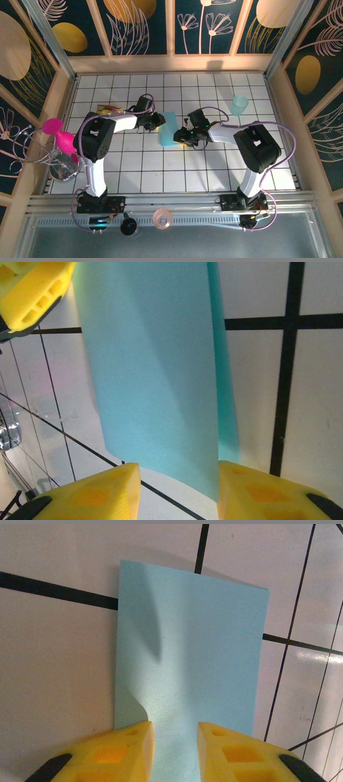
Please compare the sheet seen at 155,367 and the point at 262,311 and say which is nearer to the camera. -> the point at 262,311
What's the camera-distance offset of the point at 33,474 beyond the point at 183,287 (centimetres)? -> 30.5 centimetres
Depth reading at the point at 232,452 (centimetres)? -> 9.2 centimetres
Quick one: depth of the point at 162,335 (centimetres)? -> 9.7 centimetres
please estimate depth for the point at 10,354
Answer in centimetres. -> 27.2 centimetres
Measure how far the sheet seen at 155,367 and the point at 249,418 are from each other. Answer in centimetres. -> 4.9 centimetres
